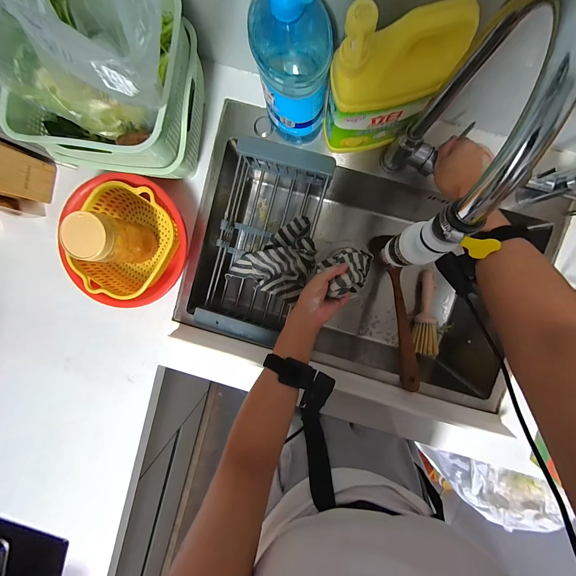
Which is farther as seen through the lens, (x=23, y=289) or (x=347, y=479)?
(x=23, y=289)

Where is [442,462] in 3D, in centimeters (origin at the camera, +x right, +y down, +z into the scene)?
(40.2, 45.5, 66.8)

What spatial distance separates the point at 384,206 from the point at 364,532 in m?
0.74

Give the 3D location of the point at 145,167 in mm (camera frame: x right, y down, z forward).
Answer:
(-213, -181, 384)

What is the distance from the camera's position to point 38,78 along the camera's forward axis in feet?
1.04

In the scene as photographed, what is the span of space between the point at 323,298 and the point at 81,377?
56.8 centimetres

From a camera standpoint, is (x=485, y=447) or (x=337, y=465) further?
(x=485, y=447)

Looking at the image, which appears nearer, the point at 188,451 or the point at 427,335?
the point at 427,335

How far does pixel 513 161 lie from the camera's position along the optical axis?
0.550 feet

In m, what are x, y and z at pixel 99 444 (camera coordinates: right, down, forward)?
(-0.467, 0.389, 0.635)

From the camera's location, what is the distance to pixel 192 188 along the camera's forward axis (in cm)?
50.9

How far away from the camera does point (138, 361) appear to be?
539 millimetres

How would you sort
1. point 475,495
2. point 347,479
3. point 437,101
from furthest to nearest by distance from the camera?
1. point 475,495
2. point 347,479
3. point 437,101

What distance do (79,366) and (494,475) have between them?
977 millimetres

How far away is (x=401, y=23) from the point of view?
0.26 meters

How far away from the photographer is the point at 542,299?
26.7 cm

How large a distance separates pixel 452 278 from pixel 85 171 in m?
0.73

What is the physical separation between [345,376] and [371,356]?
0.755 feet

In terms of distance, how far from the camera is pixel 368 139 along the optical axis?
16.30 inches

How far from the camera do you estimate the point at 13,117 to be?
35.0 cm

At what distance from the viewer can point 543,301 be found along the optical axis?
0.873ft

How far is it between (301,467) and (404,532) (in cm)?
19.6

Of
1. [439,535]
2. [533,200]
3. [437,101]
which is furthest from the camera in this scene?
[533,200]
